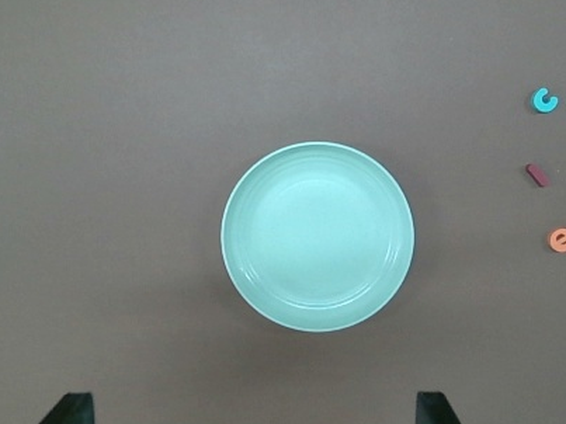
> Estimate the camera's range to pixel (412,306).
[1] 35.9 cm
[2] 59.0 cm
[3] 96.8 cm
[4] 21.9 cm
[2] 59.0 cm
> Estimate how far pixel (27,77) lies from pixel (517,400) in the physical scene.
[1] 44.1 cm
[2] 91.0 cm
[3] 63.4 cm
[3] 63.4 cm
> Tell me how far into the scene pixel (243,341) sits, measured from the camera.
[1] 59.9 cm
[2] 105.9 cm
[1] 59.9 cm
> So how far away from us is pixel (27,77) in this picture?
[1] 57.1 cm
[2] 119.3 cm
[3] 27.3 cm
[1] 57.1 cm
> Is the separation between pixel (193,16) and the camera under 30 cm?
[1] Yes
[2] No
[2] No
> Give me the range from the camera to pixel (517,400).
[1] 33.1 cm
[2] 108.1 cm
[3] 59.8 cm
[3] 59.8 cm
